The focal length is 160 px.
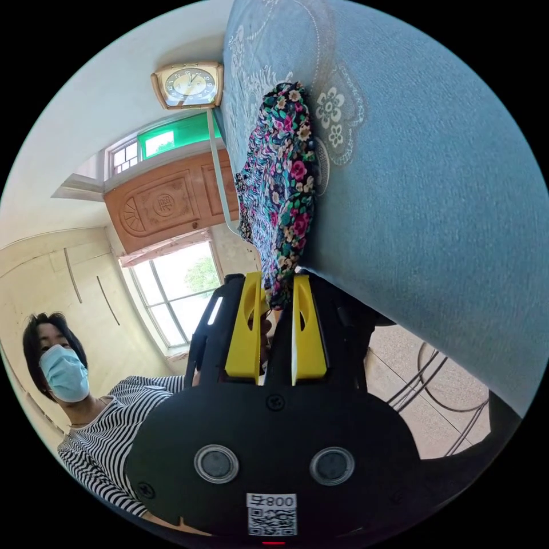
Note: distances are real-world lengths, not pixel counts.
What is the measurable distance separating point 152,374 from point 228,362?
407.1 centimetres

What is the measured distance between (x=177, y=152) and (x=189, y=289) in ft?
8.031

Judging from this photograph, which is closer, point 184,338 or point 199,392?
point 199,392

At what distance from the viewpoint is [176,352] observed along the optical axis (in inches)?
126.52

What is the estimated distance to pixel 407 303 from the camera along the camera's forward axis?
7.5 centimetres

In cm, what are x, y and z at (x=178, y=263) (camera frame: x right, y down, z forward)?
(-180.1, -34.8, 268.6)

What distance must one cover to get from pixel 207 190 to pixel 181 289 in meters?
2.132

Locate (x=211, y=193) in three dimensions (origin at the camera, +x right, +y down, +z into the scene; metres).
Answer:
(-0.723, -1.001, 1.595)

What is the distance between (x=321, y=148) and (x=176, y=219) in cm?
202.9

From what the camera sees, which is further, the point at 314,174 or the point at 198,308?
the point at 198,308

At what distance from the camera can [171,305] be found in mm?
3006

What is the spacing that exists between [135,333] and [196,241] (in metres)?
2.305

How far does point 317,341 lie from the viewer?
72 mm

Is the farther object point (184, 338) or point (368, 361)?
point (184, 338)

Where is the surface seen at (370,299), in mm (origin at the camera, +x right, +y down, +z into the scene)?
(71, 13, 107)

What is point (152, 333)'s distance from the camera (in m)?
2.885

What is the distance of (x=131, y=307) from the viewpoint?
2.528m

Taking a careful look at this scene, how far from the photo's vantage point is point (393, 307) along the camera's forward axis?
8.6cm

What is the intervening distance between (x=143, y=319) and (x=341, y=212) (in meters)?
3.920

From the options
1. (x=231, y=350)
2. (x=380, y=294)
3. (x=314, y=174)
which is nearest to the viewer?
(x=231, y=350)

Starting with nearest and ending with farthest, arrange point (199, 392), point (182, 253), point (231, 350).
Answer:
point (199, 392) < point (231, 350) < point (182, 253)

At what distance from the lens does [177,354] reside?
3.142 metres

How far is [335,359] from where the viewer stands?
0.211ft
